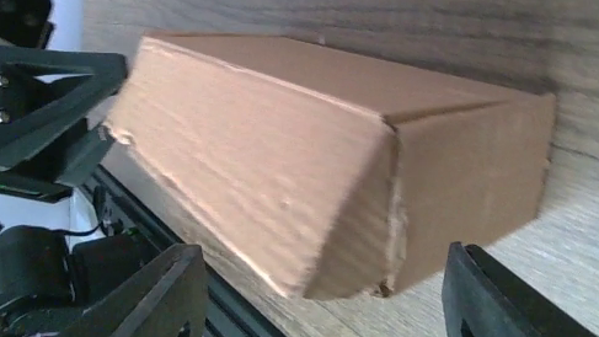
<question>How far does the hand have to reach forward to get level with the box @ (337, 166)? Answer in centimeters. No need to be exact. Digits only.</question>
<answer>3</answer>
